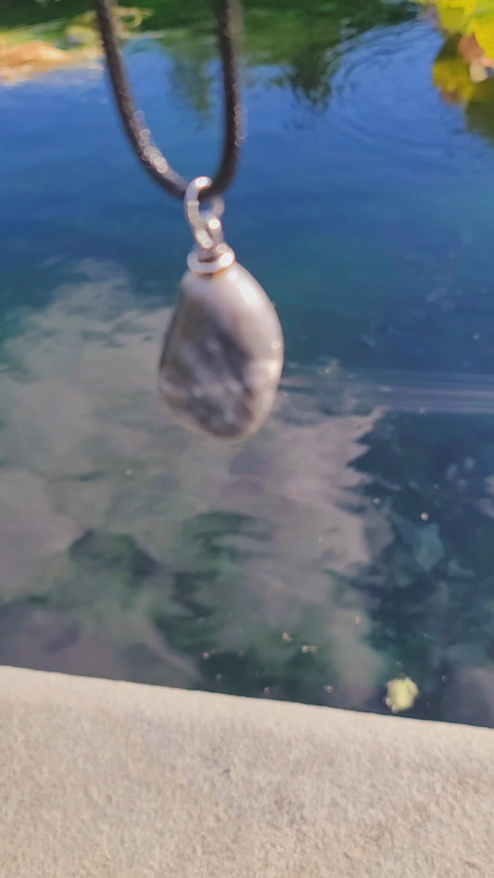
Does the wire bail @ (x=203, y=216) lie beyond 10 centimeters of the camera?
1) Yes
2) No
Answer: 1
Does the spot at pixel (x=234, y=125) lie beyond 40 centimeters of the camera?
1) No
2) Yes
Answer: 1
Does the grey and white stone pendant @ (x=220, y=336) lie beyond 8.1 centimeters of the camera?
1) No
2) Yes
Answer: 2
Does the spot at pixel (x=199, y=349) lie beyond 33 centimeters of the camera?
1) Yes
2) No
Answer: 2
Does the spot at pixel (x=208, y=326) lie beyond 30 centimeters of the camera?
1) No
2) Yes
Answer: 1
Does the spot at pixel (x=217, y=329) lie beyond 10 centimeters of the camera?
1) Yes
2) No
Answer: 1
